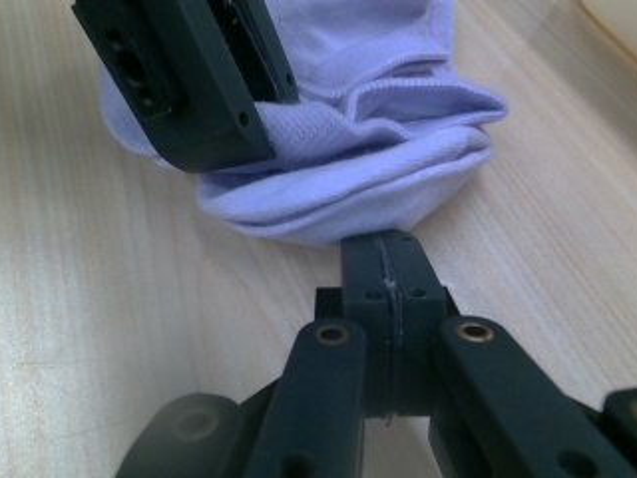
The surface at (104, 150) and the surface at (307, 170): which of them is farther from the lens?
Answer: The surface at (104, 150).
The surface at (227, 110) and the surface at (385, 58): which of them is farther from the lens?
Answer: The surface at (385, 58).
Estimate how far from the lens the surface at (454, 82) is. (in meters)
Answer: 0.094 m.
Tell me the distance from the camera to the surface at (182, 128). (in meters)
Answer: 0.086 m.
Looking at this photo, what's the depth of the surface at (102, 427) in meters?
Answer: 0.104 m.
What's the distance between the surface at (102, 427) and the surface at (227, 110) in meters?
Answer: 0.080 m.
